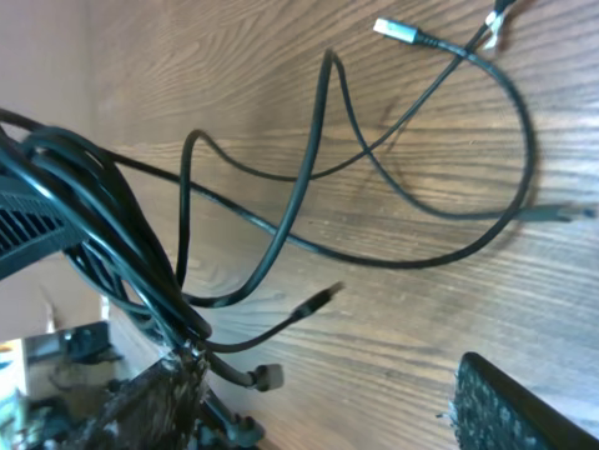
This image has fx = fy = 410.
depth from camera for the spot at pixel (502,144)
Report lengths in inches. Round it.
Maybe 9 inches.
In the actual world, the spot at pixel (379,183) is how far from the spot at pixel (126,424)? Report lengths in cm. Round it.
I get 27 centimetres.
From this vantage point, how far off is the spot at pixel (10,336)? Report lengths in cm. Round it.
The spot at pixel (10,336) sits about 85 centimetres away.
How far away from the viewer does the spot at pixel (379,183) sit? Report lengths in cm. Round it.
I'd say 31 centimetres.
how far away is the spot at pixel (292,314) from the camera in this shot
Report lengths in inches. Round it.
Estimated at 16 inches.
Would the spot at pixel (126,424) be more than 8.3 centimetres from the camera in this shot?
no
